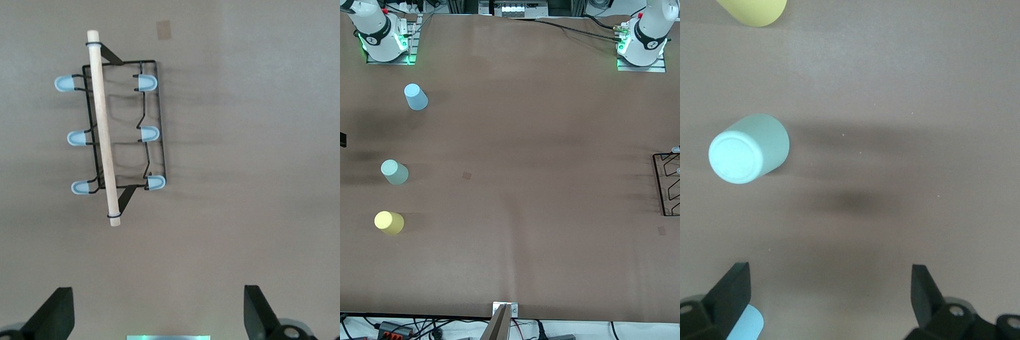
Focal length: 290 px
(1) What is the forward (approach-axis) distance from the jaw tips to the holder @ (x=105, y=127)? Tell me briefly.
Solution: 8.2in.
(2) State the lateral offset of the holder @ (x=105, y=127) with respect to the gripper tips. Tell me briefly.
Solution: Just about 3.2in left.
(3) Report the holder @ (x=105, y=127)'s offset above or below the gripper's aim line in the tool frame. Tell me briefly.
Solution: Shift 4.5in up to line up.
